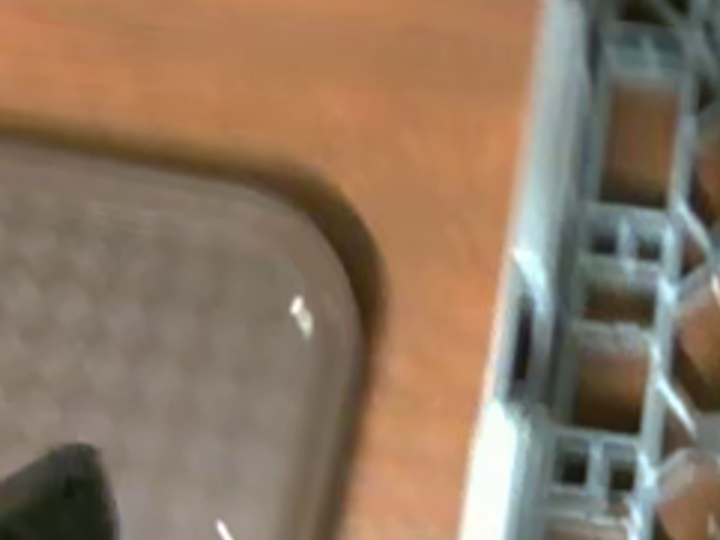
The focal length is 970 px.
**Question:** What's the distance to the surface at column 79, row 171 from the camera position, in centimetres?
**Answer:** 33.5 cm

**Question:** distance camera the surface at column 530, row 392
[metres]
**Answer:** 0.210 m

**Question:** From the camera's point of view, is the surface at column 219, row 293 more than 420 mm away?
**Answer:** No

